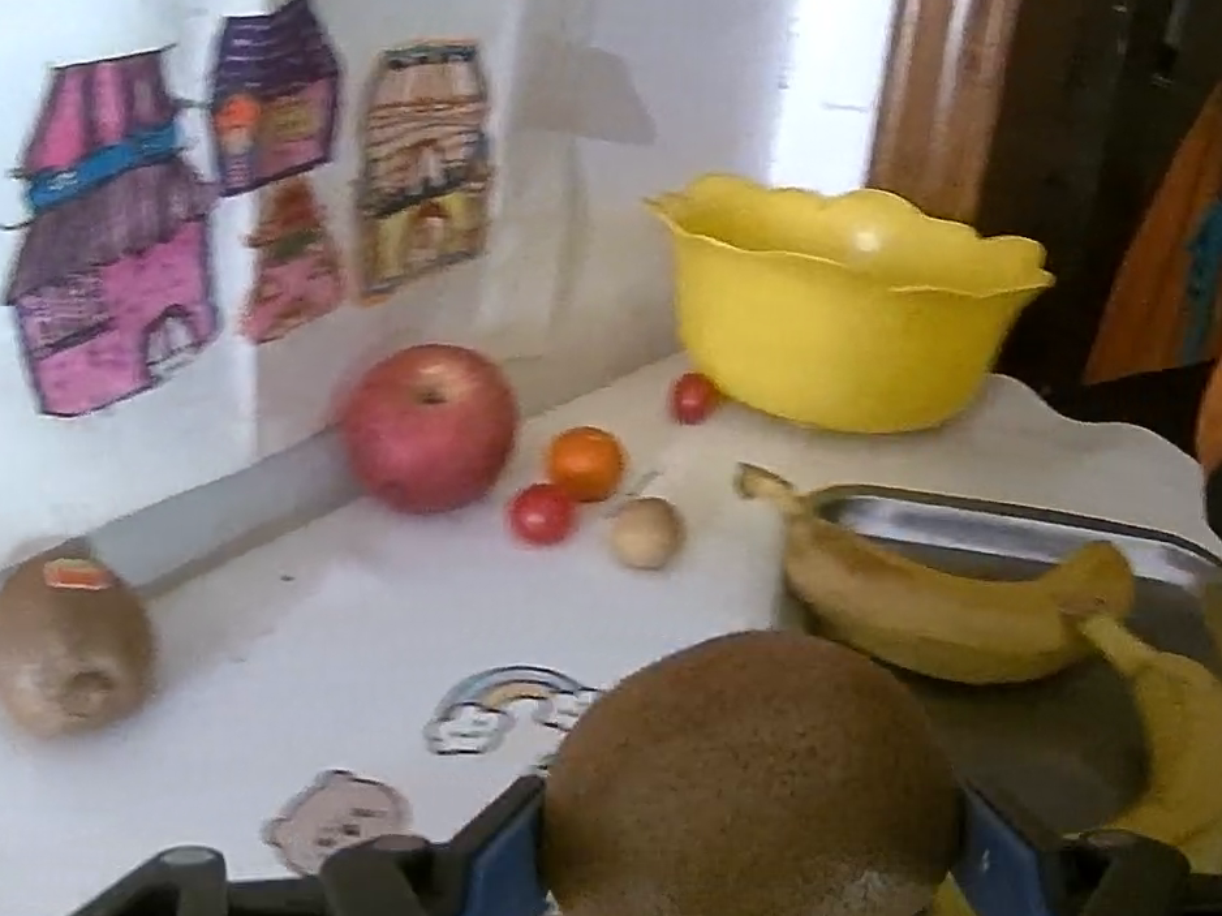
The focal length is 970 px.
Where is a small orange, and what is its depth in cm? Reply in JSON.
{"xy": [588, 461], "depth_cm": 38.8}
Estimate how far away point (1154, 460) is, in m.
0.521
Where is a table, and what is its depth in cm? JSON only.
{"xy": [250, 689], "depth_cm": 26.6}
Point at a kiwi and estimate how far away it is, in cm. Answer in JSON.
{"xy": [752, 807], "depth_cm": 12.6}
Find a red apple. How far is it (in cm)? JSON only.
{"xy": [426, 429], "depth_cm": 34.0}
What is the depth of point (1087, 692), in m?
0.328
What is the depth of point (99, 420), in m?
0.250
